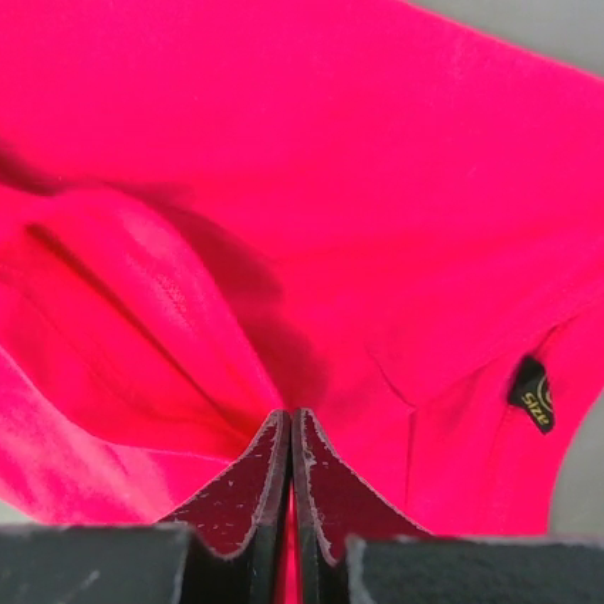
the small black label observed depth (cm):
17
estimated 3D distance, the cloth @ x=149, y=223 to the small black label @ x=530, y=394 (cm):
13
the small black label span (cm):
2
